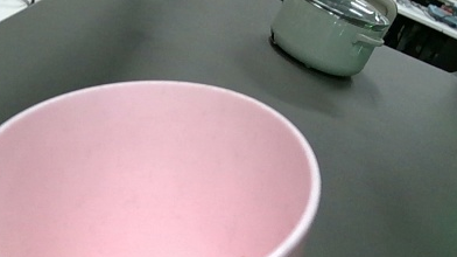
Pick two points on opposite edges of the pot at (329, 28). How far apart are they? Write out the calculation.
True span ≈ 23.1 cm
Edge pixels: (284, 0), (376, 46)
Span in the image = √((376 − 284)² + (46 − 0)²) = 103 px
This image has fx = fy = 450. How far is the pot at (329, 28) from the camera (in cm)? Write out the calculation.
Depth = focal length × true span / span in the image = 450 × 23.1 / 103 = 100.9 cm
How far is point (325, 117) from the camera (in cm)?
84.9
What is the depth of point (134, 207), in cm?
14.0
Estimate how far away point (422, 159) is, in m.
0.851
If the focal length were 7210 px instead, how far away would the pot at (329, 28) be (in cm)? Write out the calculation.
Depth = focal length × true span / span in the image = 7210 × 23.1 / 103 = 1617.0 cm
